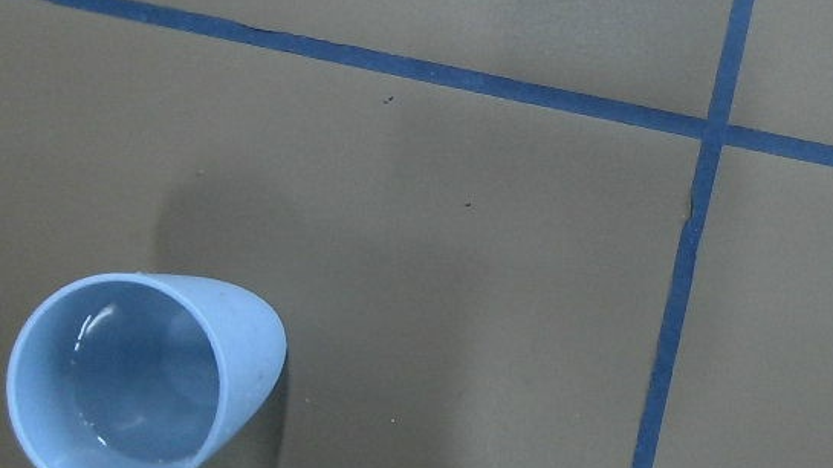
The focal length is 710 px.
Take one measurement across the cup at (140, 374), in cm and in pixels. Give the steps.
Real size ≈ 7.9 cm
Endpoints: (56, 290), (216, 450)
Size in the image = √((216 − 56)² + (450 − 290)²) = 226 px
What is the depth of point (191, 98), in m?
0.35
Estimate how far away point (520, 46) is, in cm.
34.7
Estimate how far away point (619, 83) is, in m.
0.35
